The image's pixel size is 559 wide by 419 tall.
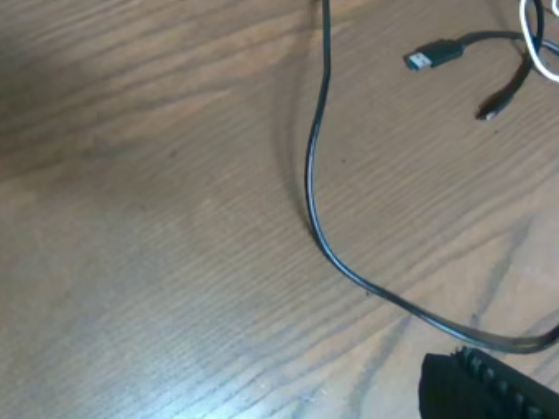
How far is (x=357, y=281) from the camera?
34.3 centimetres

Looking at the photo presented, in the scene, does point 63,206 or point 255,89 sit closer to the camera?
point 63,206

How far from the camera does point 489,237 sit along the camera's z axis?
0.380 metres

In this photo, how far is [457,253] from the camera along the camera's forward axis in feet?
1.213

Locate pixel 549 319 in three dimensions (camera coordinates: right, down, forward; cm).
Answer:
(17.7, 7.3, 38.2)

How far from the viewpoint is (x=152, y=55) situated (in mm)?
329

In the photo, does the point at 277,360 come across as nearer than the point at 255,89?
Yes

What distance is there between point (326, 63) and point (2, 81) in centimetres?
20.9

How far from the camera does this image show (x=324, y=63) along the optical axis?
36.6 cm

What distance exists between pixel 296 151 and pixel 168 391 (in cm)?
16.5

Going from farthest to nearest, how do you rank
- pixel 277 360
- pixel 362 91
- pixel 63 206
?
pixel 362 91 → pixel 277 360 → pixel 63 206

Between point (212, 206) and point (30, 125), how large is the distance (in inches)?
4.68

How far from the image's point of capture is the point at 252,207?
1.087 feet

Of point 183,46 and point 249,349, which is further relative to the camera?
point 183,46

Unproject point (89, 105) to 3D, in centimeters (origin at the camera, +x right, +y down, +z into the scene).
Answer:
(-11.6, -6.3, 31.1)

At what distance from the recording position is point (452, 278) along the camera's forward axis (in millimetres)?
365

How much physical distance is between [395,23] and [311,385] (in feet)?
0.832

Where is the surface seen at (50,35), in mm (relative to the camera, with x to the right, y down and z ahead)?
(-142, -108, 311)

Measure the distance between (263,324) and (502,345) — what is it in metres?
0.160

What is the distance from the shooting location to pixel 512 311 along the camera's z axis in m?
0.375

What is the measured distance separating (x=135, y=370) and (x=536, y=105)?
0.336 metres

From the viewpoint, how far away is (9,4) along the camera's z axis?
306 mm

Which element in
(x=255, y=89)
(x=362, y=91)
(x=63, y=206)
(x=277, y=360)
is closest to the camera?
(x=63, y=206)
